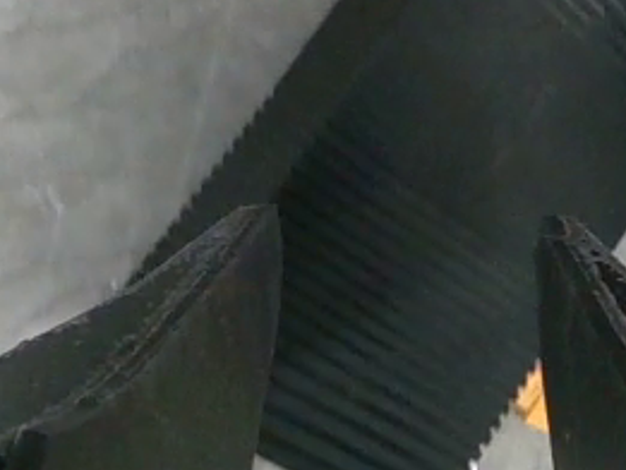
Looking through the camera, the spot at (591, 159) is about 18 cm away.
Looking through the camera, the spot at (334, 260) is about 17 cm away.
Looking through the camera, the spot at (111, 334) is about 10 cm away.
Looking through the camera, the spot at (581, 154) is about 18 cm away.
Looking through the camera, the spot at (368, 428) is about 18 cm away.
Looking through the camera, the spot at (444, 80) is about 17 cm away.
